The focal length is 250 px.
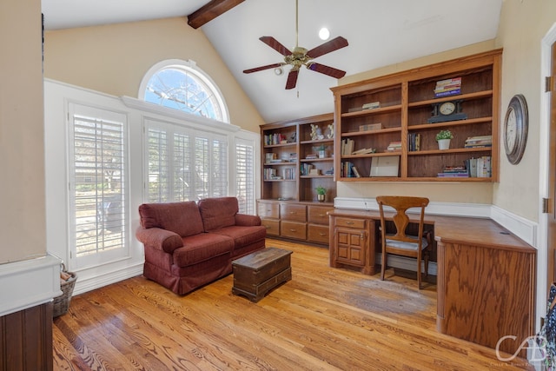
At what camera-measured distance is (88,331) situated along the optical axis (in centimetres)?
202

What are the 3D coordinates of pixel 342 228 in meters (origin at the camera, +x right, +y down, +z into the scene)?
(0.86, 0.56, 3.31)

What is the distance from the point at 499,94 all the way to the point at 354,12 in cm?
189

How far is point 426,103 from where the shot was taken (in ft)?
10.2

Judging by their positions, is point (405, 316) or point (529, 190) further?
point (405, 316)

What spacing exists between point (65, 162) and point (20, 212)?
202 centimetres

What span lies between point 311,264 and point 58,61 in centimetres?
374

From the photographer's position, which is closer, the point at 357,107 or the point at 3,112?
the point at 3,112

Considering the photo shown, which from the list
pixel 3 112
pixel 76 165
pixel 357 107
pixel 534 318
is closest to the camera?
pixel 3 112

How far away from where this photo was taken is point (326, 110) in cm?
462

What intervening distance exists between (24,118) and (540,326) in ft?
9.66

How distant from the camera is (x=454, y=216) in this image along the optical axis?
120 inches

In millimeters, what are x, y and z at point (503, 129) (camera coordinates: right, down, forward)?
(2213, -546, 2457)

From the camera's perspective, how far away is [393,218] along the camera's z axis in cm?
286

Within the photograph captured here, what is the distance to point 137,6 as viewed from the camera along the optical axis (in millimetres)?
2873

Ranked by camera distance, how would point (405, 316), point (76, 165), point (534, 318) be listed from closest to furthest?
point (534, 318), point (405, 316), point (76, 165)

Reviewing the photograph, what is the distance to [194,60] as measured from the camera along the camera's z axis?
3996mm

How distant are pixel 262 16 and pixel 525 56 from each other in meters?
3.04

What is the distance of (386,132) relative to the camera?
11.5 ft

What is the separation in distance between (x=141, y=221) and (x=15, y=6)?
99.2 inches

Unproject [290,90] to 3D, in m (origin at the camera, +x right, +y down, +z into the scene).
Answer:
(0.23, -1.70, 4.48)

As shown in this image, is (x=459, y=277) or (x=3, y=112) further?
(x=459, y=277)

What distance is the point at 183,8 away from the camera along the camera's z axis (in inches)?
137
